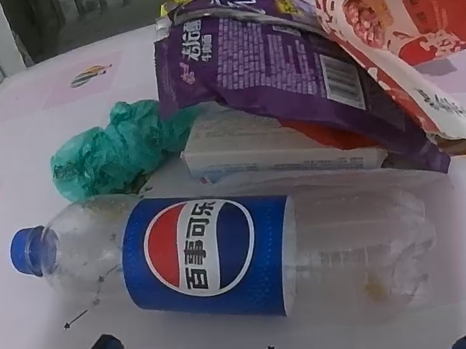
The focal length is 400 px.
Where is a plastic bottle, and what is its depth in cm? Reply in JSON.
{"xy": [237, 262], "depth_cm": 16.5}
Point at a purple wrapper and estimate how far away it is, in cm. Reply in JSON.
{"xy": [255, 65], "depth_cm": 18.8}
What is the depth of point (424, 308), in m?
0.202
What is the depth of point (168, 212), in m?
0.177
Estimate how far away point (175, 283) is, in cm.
17.0
